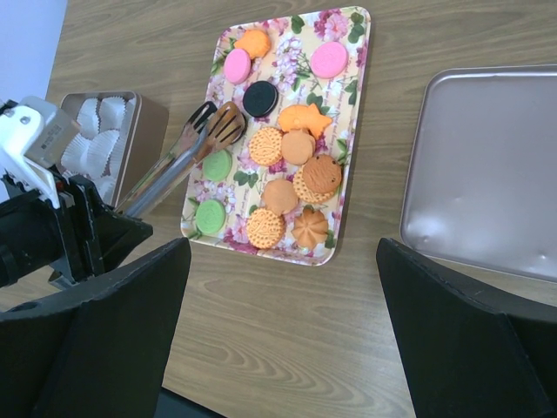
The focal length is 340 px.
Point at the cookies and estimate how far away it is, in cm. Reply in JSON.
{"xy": [265, 145], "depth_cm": 40.5}
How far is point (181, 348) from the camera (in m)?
0.432
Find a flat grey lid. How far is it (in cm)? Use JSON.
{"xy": [487, 165], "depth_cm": 31.2}
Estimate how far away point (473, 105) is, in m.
0.325
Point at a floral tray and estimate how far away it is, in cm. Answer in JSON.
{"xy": [344, 104], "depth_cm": 38.3}
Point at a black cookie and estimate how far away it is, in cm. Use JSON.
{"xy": [260, 98], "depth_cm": 42.1}
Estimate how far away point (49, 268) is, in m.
0.584
